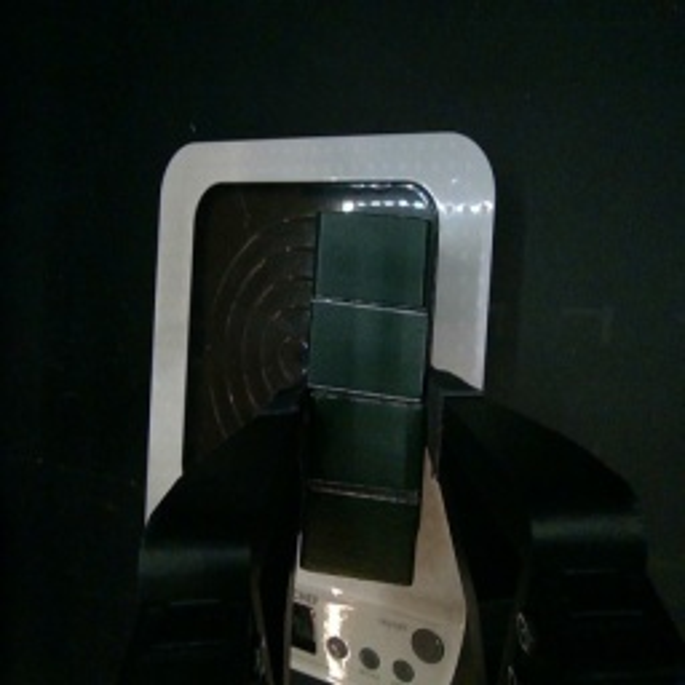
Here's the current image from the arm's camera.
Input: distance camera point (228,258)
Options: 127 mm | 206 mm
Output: 206 mm
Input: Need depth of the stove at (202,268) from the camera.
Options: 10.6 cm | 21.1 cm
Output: 21.1 cm
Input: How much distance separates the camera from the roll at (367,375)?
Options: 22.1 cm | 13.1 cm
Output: 13.1 cm
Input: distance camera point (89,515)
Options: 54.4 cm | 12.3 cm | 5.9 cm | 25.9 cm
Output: 25.9 cm
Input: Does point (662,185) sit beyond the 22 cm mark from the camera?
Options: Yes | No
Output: No
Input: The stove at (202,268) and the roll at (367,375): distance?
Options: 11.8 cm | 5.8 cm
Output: 11.8 cm
